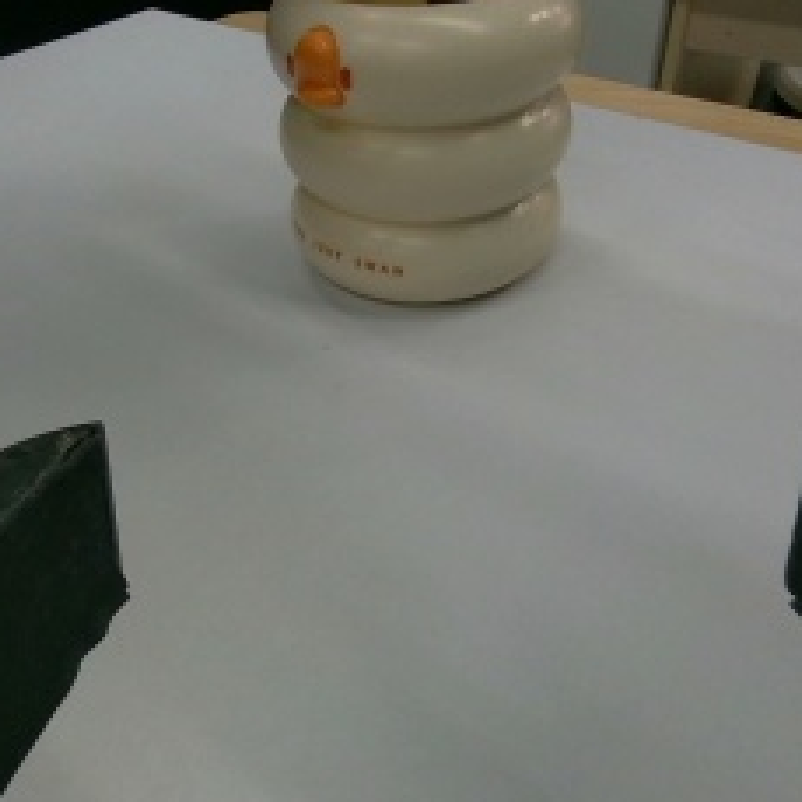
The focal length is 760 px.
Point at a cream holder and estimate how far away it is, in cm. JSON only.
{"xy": [429, 106], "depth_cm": 22.6}
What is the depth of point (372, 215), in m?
0.253
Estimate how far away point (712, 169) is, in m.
0.347
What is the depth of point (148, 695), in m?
0.170
